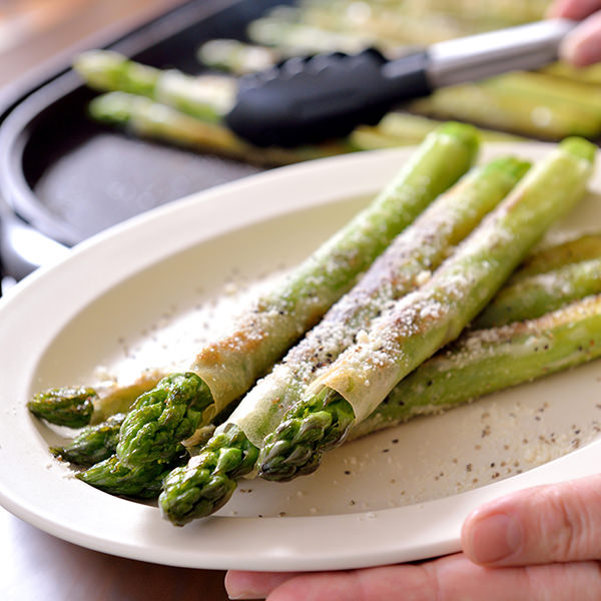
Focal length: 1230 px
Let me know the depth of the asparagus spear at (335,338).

0.351 m

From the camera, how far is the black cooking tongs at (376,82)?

0.521 m

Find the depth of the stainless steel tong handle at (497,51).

0.523 m

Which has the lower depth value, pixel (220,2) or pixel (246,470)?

pixel (246,470)

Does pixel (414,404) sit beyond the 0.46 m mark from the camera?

no

